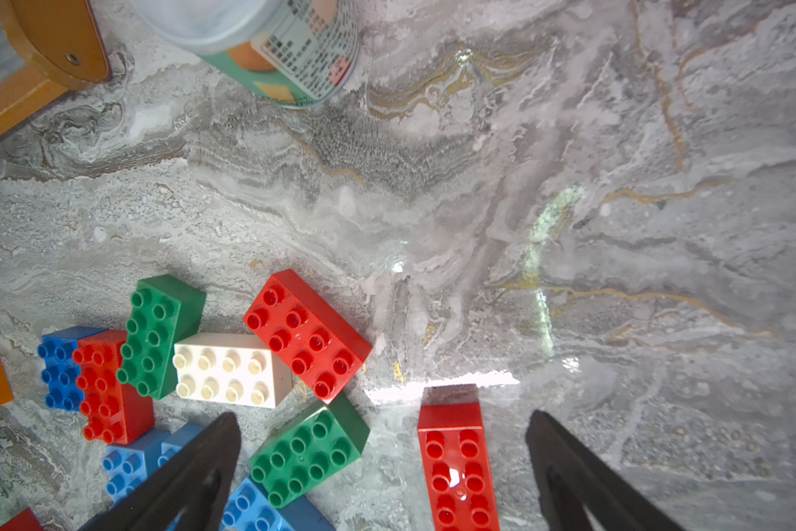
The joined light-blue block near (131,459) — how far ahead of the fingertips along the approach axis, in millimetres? approx. 54 mm
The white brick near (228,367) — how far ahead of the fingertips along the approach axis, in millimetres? approx. 59 mm
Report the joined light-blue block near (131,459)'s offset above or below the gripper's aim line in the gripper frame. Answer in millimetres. down 105 mm
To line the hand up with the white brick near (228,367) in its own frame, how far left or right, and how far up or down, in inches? left 3.3 in / down 1.4 in
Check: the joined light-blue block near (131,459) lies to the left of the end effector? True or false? true
